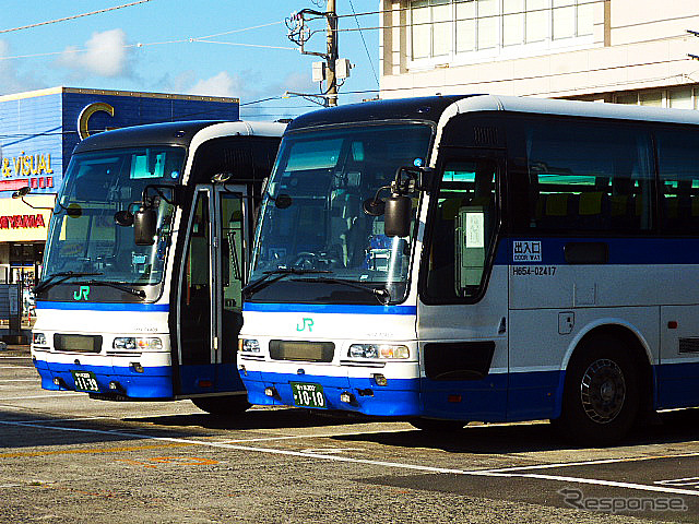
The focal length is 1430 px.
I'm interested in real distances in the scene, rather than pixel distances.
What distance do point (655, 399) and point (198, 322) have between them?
15.9 feet

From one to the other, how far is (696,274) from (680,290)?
26 cm

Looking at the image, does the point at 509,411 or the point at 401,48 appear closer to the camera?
the point at 509,411

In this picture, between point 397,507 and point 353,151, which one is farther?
point 353,151

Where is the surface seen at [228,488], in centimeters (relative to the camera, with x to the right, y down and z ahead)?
(-89, 168, 1061)

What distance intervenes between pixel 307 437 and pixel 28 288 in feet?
126

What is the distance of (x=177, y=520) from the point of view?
9.17 m

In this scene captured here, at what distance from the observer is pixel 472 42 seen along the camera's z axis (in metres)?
32.3

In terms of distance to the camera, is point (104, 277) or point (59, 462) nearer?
point (59, 462)

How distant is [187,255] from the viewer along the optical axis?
15.2 meters

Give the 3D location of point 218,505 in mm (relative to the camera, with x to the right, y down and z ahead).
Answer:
(-890, 1664, 9773)

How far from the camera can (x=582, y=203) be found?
13.7 metres

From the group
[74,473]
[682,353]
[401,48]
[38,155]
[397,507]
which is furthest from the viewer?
[38,155]

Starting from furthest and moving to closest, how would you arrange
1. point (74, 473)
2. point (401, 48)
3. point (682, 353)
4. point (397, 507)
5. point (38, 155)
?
point (38, 155), point (401, 48), point (682, 353), point (74, 473), point (397, 507)

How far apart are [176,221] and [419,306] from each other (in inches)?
149

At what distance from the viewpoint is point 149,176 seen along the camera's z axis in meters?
15.5

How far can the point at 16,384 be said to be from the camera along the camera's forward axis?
72.9 ft

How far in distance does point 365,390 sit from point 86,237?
4.50 meters

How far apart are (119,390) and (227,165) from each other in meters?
2.73

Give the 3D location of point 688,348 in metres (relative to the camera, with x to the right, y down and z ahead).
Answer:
(3.43, 0.88, 14.52)

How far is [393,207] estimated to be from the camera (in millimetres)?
12227

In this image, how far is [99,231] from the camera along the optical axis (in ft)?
51.0

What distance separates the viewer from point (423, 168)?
12.6 m
